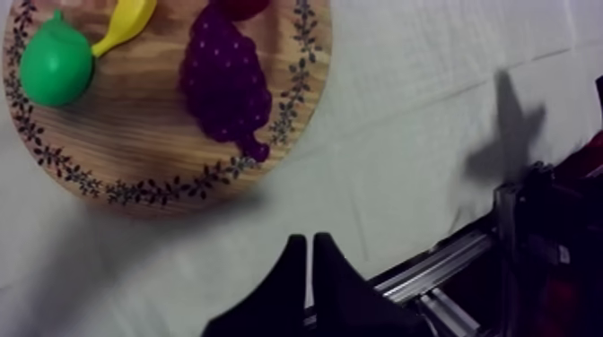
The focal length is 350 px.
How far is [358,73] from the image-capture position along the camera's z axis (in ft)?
1.085

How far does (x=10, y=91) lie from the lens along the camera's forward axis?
23.9 cm

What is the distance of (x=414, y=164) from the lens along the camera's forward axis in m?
0.366

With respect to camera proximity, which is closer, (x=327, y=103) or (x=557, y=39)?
(x=327, y=103)

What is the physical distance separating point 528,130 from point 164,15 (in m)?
0.469

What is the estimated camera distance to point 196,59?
0.253 m

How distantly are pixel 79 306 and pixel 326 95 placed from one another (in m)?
0.349

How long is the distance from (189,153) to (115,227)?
0.107 meters

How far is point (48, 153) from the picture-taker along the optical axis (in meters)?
0.262

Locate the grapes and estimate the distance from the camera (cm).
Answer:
(225, 82), 25.4 cm

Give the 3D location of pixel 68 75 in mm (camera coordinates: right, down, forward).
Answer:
(-182, -75, 219)

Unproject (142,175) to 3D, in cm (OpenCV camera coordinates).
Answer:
(-14.4, 0.4, 29.2)

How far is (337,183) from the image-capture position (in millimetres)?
348

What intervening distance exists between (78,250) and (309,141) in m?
0.261

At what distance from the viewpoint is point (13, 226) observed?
269 mm

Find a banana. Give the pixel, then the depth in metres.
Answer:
(126,21), 0.243 metres

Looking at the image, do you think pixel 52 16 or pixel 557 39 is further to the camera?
pixel 557 39

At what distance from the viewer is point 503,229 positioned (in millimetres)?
398

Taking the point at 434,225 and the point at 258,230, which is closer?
the point at 258,230
